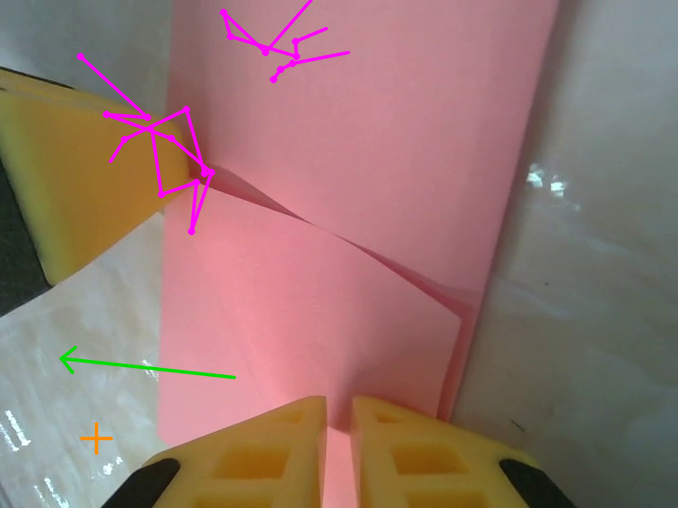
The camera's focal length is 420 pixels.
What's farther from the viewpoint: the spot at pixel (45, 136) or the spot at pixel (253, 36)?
spot at pixel (253, 36)
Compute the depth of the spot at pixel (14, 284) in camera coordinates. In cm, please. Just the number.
6.4
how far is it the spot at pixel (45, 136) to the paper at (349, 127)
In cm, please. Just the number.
5.1
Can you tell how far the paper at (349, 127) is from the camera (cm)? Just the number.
8.1
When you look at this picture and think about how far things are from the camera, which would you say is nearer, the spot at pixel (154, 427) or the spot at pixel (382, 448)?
spot at pixel (382, 448)
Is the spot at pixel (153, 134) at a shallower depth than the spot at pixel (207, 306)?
Yes.
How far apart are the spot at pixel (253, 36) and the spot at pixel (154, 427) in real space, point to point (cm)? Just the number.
12.8
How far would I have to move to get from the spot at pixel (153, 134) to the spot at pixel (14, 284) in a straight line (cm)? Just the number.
4.2
